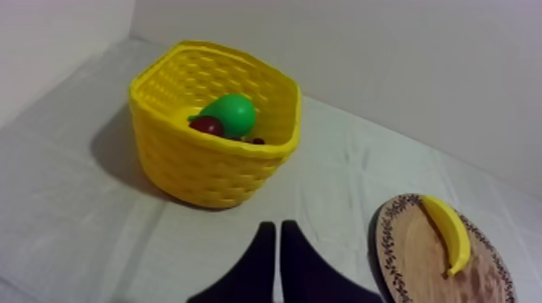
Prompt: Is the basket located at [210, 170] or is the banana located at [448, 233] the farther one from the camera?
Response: The banana.

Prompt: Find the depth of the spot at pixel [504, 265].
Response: Approximately 15.4 inches.

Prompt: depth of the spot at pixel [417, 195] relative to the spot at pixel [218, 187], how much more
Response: Approximately 6.6 inches.

